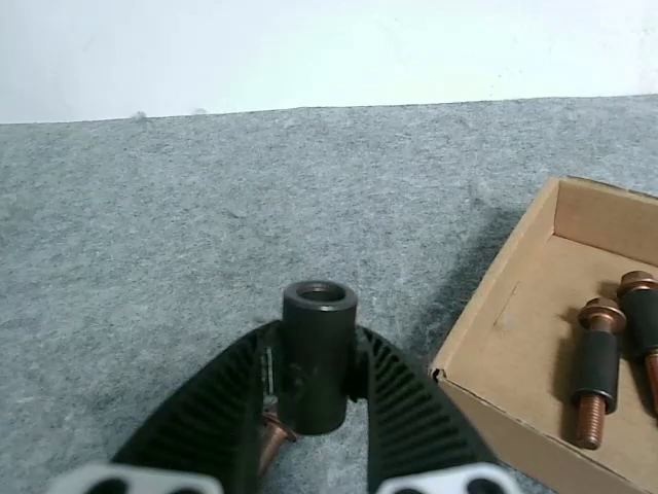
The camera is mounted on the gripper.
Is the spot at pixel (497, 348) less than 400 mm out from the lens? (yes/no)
Yes
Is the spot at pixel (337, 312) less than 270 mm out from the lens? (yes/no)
Yes
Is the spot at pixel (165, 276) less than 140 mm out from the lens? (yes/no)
No
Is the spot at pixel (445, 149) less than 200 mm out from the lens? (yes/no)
No
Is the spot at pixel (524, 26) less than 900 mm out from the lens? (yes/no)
Yes
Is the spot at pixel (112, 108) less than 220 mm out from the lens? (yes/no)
No
